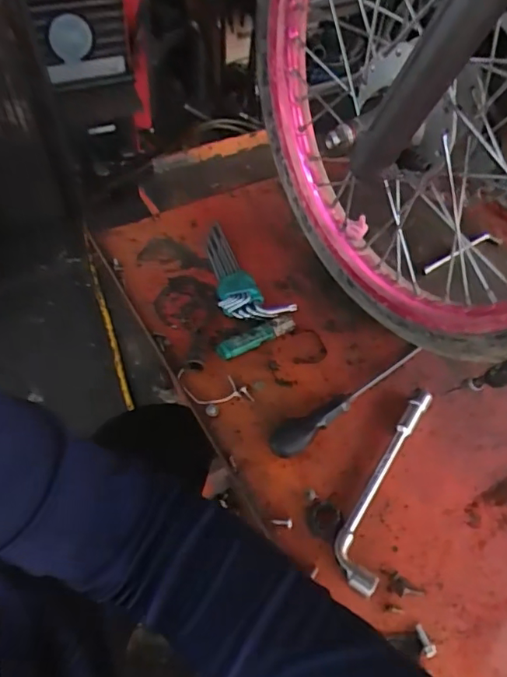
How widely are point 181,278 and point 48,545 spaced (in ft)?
1.524

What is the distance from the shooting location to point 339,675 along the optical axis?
281 millimetres

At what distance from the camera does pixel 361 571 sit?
0.479 meters

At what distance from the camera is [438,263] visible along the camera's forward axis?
75.8 centimetres

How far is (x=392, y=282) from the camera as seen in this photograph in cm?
65.5

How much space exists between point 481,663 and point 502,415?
25.8cm

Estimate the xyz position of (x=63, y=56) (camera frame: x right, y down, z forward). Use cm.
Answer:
(-48.3, -71.6, 135.7)

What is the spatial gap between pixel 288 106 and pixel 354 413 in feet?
1.248

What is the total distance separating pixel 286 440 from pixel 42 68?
1.107m

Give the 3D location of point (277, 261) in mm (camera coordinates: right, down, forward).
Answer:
(34, -111, 767)

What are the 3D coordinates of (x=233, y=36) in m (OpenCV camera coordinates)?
(-0.069, -1.056, 1.868)

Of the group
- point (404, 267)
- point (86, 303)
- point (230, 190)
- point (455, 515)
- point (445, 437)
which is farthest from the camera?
point (86, 303)

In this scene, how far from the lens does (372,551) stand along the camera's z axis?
20.10 inches

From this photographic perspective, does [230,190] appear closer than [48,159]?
Yes

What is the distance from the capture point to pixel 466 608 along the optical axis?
481 millimetres

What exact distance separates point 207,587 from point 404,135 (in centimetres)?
38.5

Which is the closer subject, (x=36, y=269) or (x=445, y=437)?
(x=445, y=437)

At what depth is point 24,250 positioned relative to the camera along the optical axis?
1.291 meters

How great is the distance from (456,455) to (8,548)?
1.493 ft

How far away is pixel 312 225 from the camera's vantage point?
27.99 inches

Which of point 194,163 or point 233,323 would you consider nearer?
point 233,323

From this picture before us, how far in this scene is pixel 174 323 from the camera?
0.678 m

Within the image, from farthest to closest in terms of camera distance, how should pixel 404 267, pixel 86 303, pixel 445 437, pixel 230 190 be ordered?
pixel 86 303 → pixel 230 190 → pixel 404 267 → pixel 445 437
